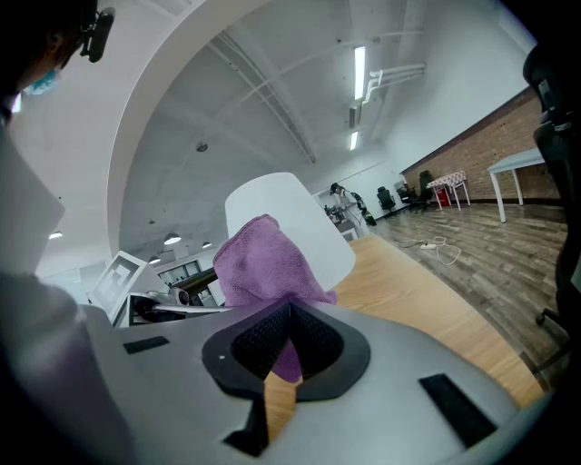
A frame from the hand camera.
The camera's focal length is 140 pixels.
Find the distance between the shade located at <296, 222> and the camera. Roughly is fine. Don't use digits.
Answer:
Eighteen centimetres
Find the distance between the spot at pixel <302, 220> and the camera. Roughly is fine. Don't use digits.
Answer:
Eighteen centimetres
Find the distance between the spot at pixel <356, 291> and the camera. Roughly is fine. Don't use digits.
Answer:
Forty-three centimetres
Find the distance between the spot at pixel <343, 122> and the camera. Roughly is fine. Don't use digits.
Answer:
Three hundred fifty-seven centimetres
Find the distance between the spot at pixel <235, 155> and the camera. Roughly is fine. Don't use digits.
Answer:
Three hundred fifty-six centimetres
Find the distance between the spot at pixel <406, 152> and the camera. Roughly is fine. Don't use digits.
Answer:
Three hundred thirty-seven centimetres
